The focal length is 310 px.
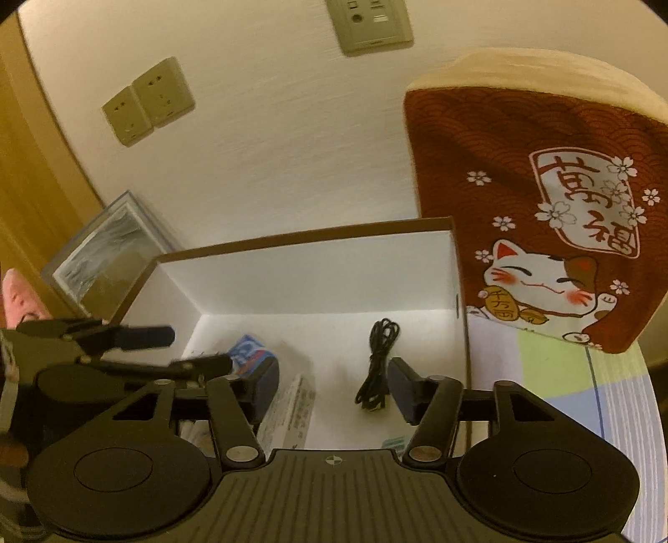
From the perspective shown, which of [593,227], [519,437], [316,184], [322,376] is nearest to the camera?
[519,437]

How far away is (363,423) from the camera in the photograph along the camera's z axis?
0.259 metres

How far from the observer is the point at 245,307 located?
380mm

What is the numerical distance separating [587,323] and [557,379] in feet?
0.190

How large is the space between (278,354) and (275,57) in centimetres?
35.6

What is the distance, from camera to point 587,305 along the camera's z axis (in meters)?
0.199

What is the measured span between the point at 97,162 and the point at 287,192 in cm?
38.0

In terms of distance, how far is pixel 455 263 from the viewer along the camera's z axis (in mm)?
220

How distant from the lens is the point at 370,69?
0.976 feet

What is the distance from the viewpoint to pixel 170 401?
7.5cm

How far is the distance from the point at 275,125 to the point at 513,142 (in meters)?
0.307

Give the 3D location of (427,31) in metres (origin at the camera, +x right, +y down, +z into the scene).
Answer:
(0.106, -0.288, 0.249)

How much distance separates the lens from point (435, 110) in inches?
6.89

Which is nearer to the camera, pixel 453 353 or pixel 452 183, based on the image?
pixel 452 183

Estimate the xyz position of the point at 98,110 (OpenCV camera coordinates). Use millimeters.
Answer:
(-391, -297, 345)

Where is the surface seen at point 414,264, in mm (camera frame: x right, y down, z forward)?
(73, -22, 273)

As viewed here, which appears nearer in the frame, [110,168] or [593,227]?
[593,227]

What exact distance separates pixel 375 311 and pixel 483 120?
0.224 metres

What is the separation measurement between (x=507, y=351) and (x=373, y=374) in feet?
0.432

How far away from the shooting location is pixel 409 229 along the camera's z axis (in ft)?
0.809

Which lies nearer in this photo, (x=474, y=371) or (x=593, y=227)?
(x=593, y=227)

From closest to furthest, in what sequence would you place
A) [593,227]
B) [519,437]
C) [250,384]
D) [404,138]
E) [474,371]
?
1. [519,437]
2. [250,384]
3. [593,227]
4. [474,371]
5. [404,138]

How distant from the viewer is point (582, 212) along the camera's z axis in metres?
0.159
